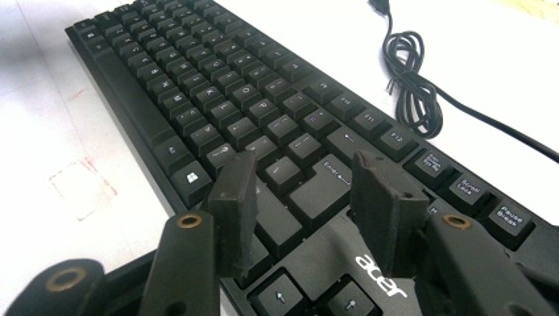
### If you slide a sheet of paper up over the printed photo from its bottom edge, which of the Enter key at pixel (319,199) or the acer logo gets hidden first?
the acer logo

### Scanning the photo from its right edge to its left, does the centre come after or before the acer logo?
after

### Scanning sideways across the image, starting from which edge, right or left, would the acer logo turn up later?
left

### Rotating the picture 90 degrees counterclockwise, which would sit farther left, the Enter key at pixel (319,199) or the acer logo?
the Enter key

